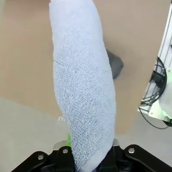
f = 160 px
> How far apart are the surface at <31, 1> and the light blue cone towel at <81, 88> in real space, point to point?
52.8 centimetres
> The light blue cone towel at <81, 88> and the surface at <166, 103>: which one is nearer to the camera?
the light blue cone towel at <81, 88>
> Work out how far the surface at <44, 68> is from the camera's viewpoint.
56.4 centimetres
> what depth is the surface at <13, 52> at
55.6 centimetres
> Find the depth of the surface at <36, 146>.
173.2 centimetres
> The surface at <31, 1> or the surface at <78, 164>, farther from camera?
the surface at <31, 1>
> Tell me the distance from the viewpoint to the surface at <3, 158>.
188.4 centimetres
